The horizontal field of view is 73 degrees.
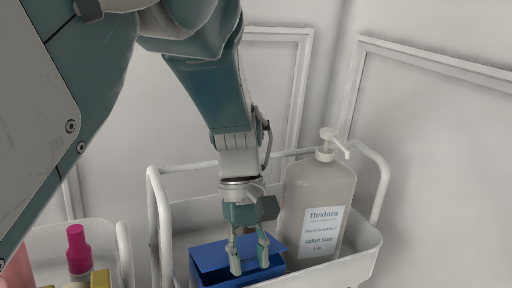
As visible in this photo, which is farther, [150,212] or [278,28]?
[278,28]

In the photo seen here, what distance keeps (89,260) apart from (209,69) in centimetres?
38.5

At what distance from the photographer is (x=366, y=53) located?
75.6 centimetres

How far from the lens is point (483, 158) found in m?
0.552

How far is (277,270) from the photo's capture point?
54.7 centimetres

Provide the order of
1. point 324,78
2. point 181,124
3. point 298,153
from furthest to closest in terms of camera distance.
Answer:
point 324,78
point 181,124
point 298,153

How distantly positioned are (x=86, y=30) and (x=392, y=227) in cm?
76.2

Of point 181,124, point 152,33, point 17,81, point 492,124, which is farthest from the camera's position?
point 181,124

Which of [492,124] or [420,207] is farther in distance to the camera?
[420,207]

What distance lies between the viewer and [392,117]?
71.2 centimetres

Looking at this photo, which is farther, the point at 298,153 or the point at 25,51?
the point at 298,153

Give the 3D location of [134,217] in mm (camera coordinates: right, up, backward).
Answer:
(-285, -172, -808)

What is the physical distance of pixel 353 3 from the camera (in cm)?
77.9

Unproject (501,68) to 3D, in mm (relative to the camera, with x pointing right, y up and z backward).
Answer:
(364, 112, -510)

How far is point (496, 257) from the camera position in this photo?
1.805 ft

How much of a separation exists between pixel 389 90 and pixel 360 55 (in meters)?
0.111

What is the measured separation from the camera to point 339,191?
58.6cm

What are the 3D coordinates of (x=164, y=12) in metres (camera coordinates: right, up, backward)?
(-0.036, 0.052, -0.136)

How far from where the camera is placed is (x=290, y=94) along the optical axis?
0.846m

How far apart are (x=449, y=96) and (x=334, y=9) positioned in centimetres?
34.3

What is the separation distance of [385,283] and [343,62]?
0.523 metres

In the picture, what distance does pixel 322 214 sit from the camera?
1.964 ft

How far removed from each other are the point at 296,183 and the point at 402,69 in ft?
1.061
